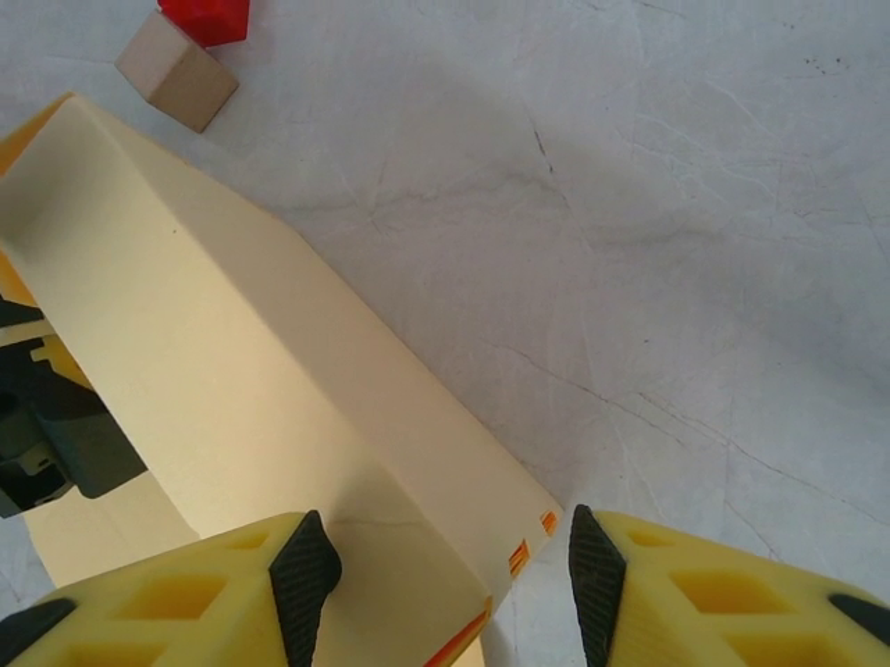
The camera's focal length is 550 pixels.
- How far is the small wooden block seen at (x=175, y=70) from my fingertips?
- 22.0 cm
